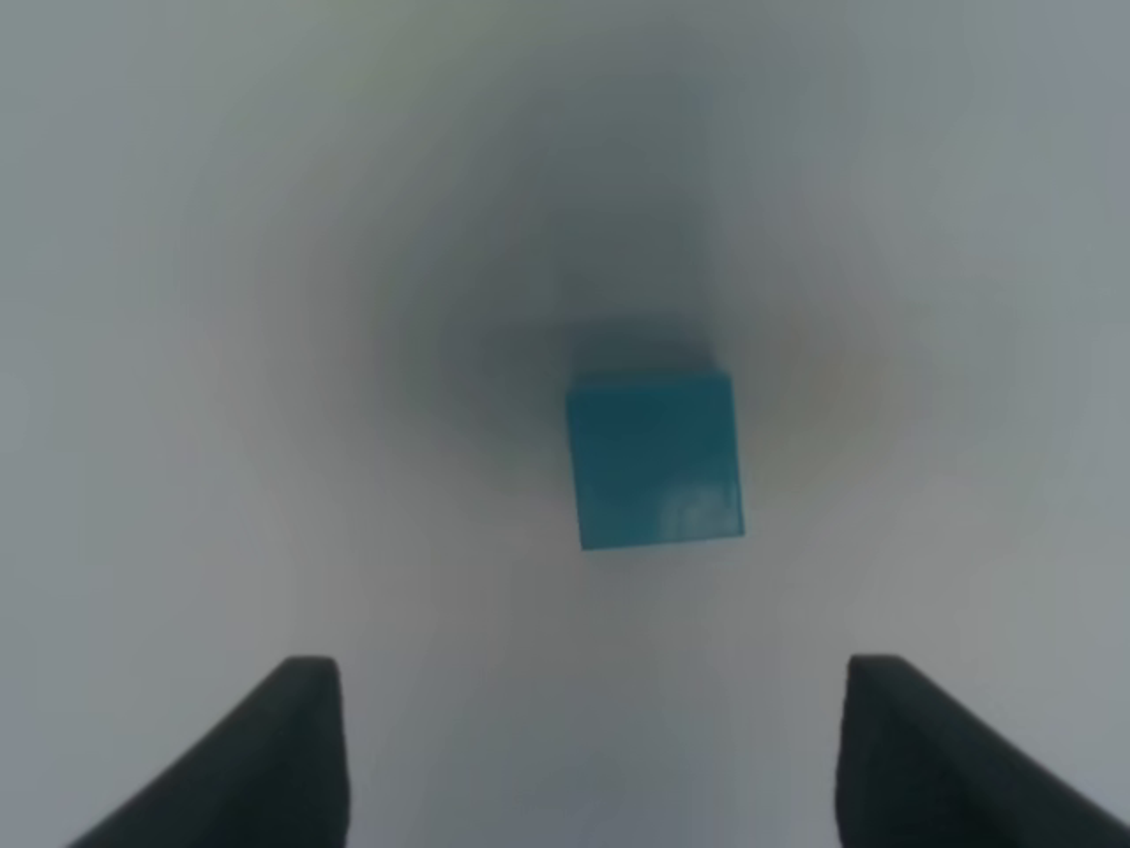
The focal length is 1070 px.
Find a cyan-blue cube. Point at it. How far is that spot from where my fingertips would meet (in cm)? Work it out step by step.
Where the fingertips would meet: pixel (604, 691), depth ≈ 12.4 cm
Cyan-blue cube: pixel (654, 437), depth ≈ 24.3 cm
Forward = object depth - fingertip depth = 24.3 - 12.4 = 11.9 cm
Right of the fingertips ≈ 1.5 cm
Down from the fingertips ≈ -2.9 cm
Distance = √(forward² + right² + down²) = √(11.9² + 1.5² + (-2.9)²) = 12.3 cm
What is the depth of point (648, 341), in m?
0.278
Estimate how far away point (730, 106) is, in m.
0.270
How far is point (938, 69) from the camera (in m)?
0.268
